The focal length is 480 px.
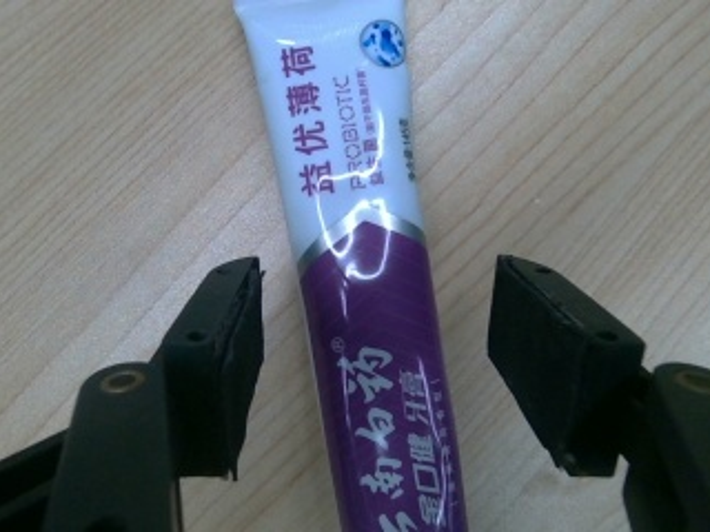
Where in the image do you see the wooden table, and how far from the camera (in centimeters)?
[23,167], 13.2 centimeters

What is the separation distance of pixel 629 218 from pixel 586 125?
0.093 ft

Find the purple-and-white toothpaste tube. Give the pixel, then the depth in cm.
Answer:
[360,275], 11.6 cm

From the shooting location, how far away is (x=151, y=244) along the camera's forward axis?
0.13 metres

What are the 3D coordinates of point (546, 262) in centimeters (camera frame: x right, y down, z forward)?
(5.3, -0.1, 13.7)

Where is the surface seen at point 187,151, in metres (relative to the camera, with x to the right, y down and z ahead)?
(-0.047, -0.032, 0.134)

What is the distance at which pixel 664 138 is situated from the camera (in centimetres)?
13.7

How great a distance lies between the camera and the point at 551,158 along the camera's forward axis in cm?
13.7

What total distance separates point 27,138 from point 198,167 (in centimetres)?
5.1

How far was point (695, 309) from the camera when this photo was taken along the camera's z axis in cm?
13.9

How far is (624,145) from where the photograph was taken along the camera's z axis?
0.449ft

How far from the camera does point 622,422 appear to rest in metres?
0.07

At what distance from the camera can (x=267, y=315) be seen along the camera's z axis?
135 mm

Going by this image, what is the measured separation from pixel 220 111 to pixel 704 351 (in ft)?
0.49

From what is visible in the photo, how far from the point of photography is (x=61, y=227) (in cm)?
13.3
